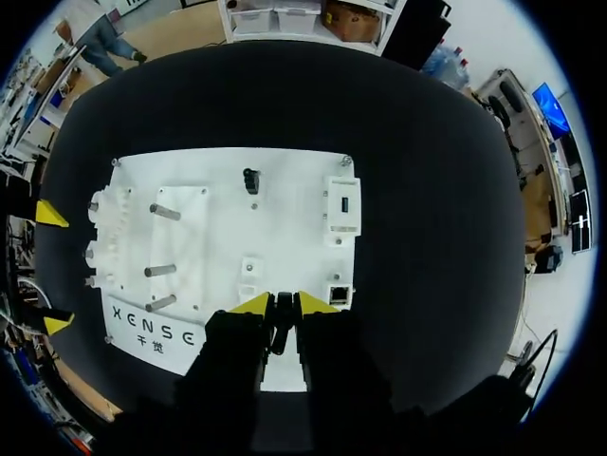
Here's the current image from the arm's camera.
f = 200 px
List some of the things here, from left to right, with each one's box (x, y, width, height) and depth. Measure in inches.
- white assembly board: [87, 148, 274, 243]; 6.7 in
- metal peg: [144, 264, 32, 13]; 4.8 in
- metal peg: [145, 294, 31, 19]; 5.1 in
- metal peg: [150, 203, 31, 18]; 5.1 in
- black plastic part: [243, 168, 16, 27]; 5.6 in

